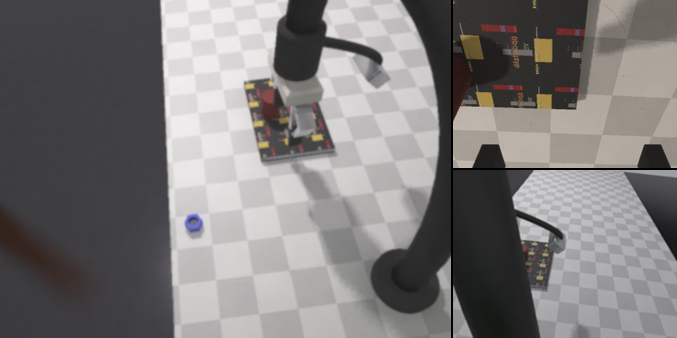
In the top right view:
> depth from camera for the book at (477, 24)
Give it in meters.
0.165 meters
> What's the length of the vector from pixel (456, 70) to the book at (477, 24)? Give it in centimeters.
3.5 centimeters
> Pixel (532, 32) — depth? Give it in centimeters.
16.9 centimeters
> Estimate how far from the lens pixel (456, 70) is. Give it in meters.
0.171 meters
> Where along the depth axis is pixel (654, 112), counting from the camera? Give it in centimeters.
23.3 centimeters
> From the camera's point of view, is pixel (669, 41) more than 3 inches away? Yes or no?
yes
